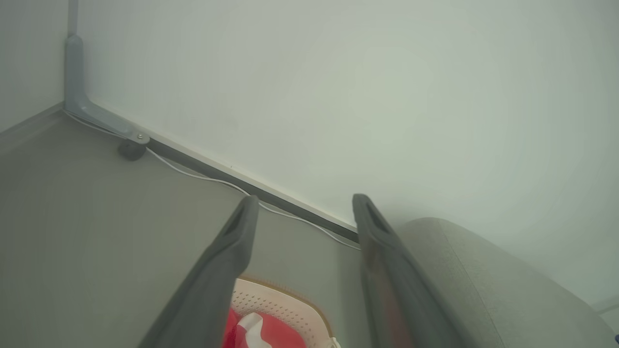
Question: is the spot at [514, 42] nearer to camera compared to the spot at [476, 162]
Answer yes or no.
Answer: Yes.

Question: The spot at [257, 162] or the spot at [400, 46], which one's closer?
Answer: Pretty sure it's the spot at [400, 46].

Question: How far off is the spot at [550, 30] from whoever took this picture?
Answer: 47.6 cm.

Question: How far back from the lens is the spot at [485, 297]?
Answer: Approximately 48.2 cm.

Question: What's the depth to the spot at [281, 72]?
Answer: About 56.8 cm from the camera.

